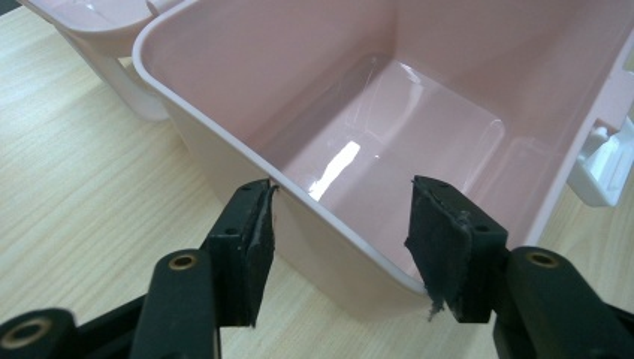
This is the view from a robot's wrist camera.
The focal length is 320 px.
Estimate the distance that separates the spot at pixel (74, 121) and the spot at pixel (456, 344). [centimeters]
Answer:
About 32.4 cm
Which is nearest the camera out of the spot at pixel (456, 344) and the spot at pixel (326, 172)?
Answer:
The spot at pixel (456, 344)
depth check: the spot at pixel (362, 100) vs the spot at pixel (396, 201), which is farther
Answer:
The spot at pixel (362, 100)
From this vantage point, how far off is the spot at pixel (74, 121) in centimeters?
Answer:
About 26.2 cm
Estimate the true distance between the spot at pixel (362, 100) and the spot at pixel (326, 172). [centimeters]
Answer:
About 7.9 cm
